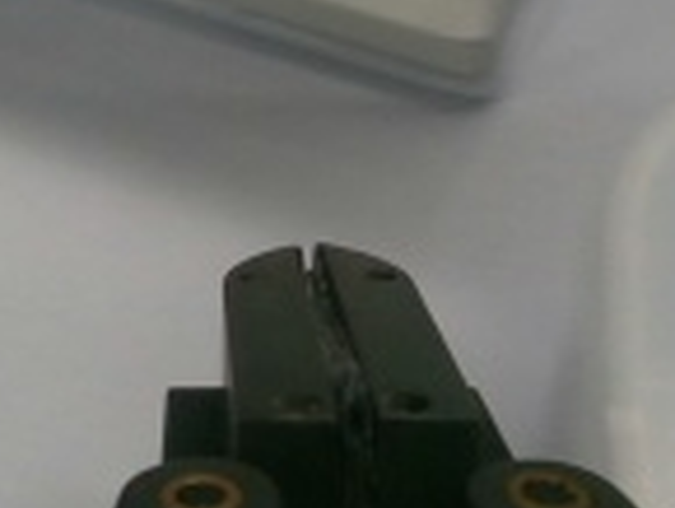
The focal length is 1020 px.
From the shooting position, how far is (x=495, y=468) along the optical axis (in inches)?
3.10

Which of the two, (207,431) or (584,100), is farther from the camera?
(584,100)

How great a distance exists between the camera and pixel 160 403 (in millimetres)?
174

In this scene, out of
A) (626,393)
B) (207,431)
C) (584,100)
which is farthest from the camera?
(584,100)

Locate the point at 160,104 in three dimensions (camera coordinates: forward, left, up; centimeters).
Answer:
(20.7, 3.7, 3.1)

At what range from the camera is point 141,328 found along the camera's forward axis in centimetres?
18.1

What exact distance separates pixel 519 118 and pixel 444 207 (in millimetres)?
25

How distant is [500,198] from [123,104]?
0.256 feet

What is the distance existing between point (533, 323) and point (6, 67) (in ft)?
0.40

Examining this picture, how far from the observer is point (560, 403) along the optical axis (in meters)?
0.17

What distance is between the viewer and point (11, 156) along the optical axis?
0.20m

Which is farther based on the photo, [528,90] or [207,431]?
[528,90]

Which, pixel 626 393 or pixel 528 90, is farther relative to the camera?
pixel 528 90

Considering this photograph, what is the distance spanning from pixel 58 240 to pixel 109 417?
39mm

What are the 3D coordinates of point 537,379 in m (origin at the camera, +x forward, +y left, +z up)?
(0.176, -0.033, -0.021)

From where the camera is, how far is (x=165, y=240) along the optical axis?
0.19m

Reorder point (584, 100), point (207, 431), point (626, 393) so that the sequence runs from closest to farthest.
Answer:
point (207, 431)
point (626, 393)
point (584, 100)

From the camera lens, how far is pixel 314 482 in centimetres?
8.0

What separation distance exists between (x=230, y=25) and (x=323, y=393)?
0.478 ft

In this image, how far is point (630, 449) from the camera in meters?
0.17

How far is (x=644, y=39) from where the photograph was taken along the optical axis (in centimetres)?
21.2

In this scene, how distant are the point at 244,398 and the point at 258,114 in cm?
12.9

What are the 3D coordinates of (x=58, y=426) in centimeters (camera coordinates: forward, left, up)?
(17.2, 4.9, -3.0)
